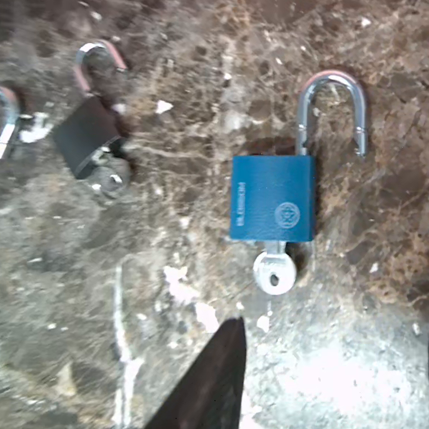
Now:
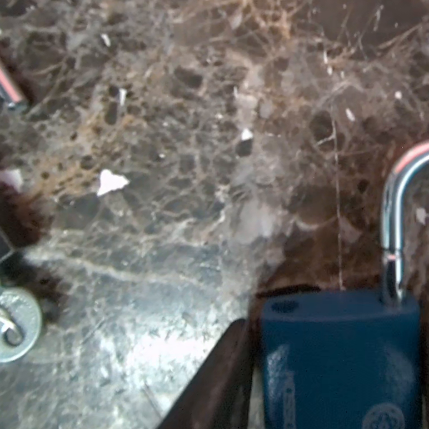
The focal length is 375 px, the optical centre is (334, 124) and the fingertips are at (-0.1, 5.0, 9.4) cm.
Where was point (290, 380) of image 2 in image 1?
[242, 187]
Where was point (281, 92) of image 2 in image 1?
[244, 53]
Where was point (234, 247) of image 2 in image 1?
[220, 136]
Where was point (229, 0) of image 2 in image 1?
[220, 9]
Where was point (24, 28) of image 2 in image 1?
[128, 34]
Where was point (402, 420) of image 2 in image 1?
[298, 213]
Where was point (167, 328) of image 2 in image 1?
[187, 181]
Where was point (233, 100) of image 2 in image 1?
[221, 59]
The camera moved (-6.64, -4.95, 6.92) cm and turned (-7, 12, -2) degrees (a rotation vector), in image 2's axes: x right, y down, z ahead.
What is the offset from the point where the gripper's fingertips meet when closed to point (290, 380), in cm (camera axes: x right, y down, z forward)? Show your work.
Same point in image 1: (242, 187)
Lens distortion: small
Without the rotation = (242, 187) rotated by (7, -12, 2) degrees = (153, 139)
Disparity in y = 139 - 380 = -241 px
Pixels from centre = 139 - 124 = 15 px
Depth = (focal length * move down - pixels from centre * move ahead) / disparity = (375 * (-4.95) - 15 * 6.92) / (-241) = (-1856.25 - 103.8) / (-241) = -1960.05 / (-241) = 8.1 cm
Right of the camera: about -0.9 cm
Down from the camera: about 5.2 cm
From the fingertips = (right, down, depth) - fingertips = (-0.9, 5.2, 8.1) - (-0.1, 5.0, 9.4) = (-0.8, 0.2, -1.3) cm
Would the fingertips close on that exact spot? yes
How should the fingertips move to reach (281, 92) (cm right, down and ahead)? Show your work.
Same point in image 1: (244, 53)
Lens distortion: small
Without the rotation = (244, 53) rotated by (7, -12, 2) degrees = (154, -9)
Disparity in x = 154 - 281 = -127 px
Pixels from centre = 154 - 334 = -180 px
Depth = (focal length * move right - pixels from centre * move ahead) / disparity = (375 * (-6.64) - (-180) * 6.92) / (-127) = (-2490 - (-1245.6)) / (-127) = -1244.4 / (-127) = 9.8 cm
Right of the camera = (x - centre x) * depth / focal length = (281 - 334) * 9.8 / 375 = -1.4 cm
Down from the camera = (y - centre y) * depth / focal length = (92 - 124) * 9.8 / 375 = -0.8 cm
From the fingertips = (right, down, depth) - fingertips = (-1.4, -0.8, 9.8) - (-0.1, 5.0, 9.4) = (-1.3, -5.8, 0.4) cm
Would the fingertips close on that exact spot? no
